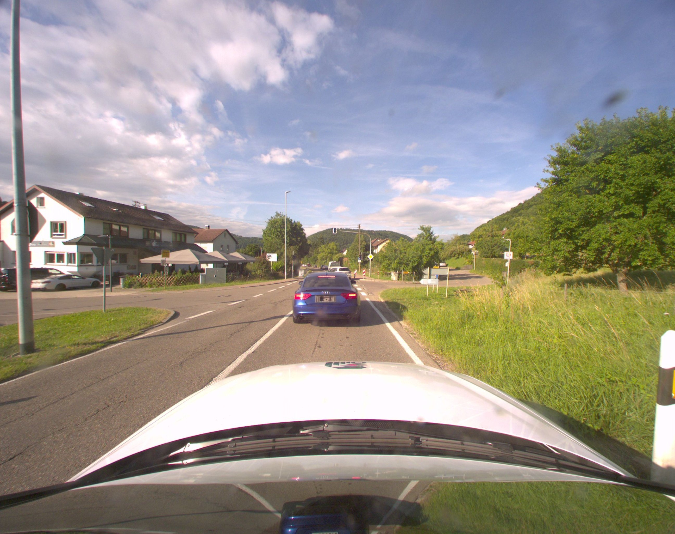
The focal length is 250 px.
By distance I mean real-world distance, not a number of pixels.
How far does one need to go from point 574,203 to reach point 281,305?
41.9 ft

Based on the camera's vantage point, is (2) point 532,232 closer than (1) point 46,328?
No

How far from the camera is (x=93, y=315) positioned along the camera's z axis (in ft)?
29.9

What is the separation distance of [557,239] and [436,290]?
683cm

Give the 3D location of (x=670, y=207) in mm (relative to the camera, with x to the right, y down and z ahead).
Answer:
(11431, -1999, 8797)

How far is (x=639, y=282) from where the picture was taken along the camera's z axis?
1308cm

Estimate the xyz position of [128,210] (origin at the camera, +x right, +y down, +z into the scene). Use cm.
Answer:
(-2927, -750, 3463)

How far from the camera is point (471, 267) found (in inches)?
2188

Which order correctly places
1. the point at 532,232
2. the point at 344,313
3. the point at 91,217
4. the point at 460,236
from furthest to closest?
the point at 460,236, the point at 91,217, the point at 532,232, the point at 344,313

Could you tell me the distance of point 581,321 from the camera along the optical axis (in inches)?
213

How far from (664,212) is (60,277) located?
3969 cm

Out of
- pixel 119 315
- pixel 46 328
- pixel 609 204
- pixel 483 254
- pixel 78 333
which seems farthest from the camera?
pixel 483 254

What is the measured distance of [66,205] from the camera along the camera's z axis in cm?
2579

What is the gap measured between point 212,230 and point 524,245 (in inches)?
2186

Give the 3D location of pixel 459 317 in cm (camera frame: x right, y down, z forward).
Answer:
(299, 130, 643)

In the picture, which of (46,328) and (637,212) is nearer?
(46,328)

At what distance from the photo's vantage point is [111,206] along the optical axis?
32.2 m

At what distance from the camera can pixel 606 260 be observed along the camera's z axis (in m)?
11.5

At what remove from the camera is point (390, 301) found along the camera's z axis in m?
10.2

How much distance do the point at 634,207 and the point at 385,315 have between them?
10.2 meters

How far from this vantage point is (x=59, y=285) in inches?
866

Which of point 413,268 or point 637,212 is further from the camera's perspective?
point 413,268

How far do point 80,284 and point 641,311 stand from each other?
35934 millimetres
